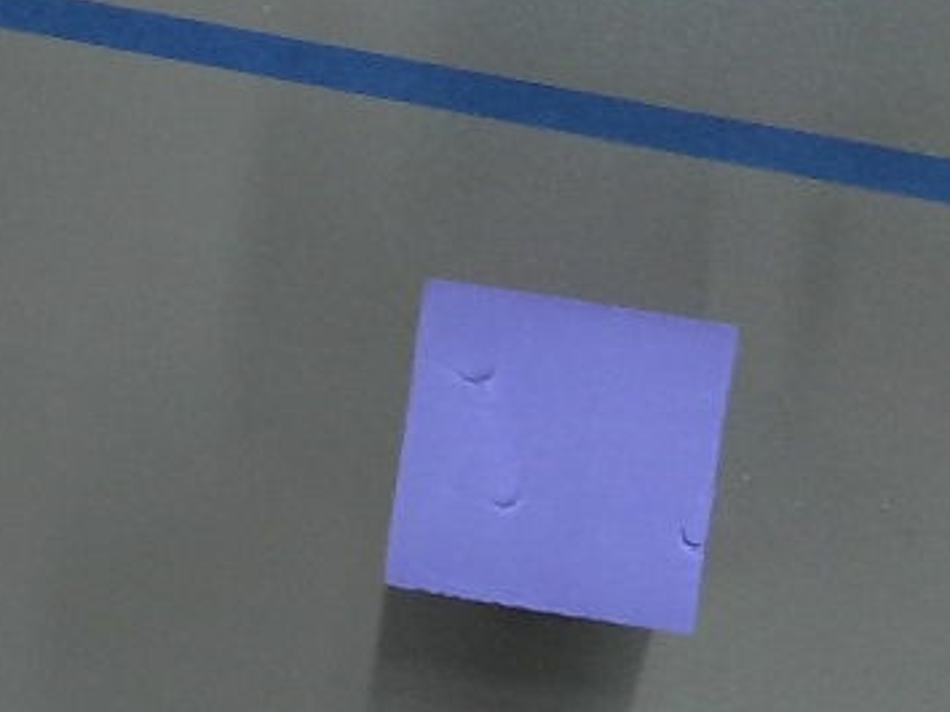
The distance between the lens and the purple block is 9.4 in.
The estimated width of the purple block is 2.4 in.
